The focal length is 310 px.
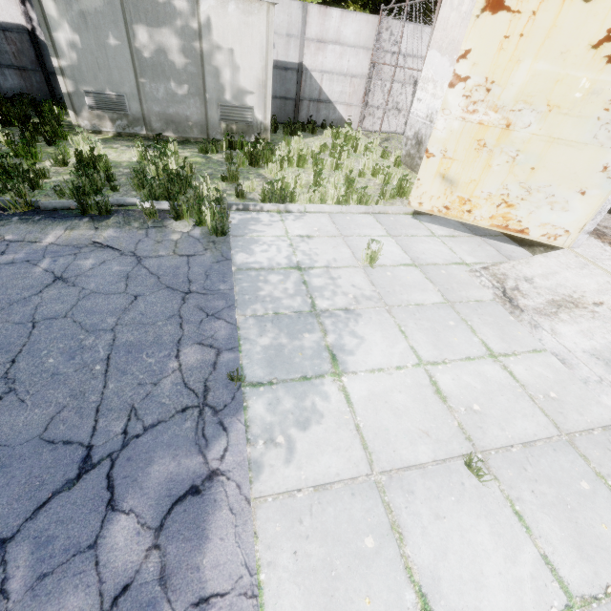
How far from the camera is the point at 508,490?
8.20 ft

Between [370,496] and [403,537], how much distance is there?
0.32 meters

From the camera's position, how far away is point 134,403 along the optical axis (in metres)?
2.70

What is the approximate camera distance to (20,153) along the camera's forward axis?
641 cm

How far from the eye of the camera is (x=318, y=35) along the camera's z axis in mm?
11250

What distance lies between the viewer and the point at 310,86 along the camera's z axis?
12211mm

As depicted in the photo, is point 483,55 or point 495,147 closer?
point 483,55

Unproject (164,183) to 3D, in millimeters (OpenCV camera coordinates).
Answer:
(-2573, -2224, 5582)

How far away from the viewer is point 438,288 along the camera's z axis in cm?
466

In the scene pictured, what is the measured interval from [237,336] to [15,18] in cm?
1364

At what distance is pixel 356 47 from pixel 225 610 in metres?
15.5

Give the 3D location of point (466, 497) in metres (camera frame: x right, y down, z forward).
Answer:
(1.27, 1.52, 2.42)

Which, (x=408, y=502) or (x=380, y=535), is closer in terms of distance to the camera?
(x=380, y=535)

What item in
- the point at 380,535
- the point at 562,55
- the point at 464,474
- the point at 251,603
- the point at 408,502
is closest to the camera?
the point at 251,603

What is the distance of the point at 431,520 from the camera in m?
2.27

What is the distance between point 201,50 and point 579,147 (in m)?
8.76

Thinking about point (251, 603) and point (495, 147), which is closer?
point (251, 603)

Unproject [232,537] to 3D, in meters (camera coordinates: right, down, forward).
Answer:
(-0.49, 1.56, 2.05)

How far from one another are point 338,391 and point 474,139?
4.68 meters

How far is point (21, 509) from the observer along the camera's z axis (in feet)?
6.69

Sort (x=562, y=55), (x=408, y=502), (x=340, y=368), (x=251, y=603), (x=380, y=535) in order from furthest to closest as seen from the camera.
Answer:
(x=562, y=55) → (x=340, y=368) → (x=408, y=502) → (x=380, y=535) → (x=251, y=603)

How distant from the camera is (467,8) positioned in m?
7.14

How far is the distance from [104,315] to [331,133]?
36.4ft
